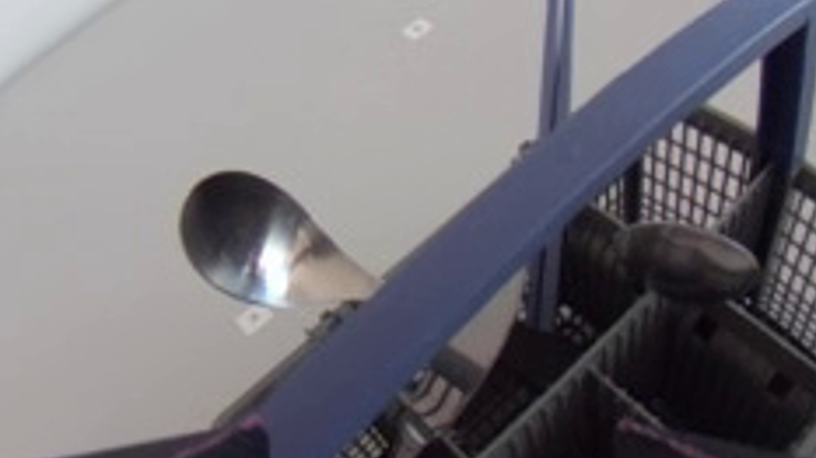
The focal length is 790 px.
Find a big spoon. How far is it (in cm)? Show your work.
Pixel: (243, 232)
Opposite edges: (229, 295), (307, 214)
Size in pixels = √((307 − 229)² + (295 − 214)²) = 112 px
True size ≈ 3.7 cm
Depth = focal length × true size / size in pixels = 790 × 3.7 / 112 = 26.1 cm
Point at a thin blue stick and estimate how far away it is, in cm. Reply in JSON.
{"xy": [555, 36], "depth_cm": 26.5}
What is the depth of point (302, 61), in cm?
54.2
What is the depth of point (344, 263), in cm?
27.1
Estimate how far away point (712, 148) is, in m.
0.309
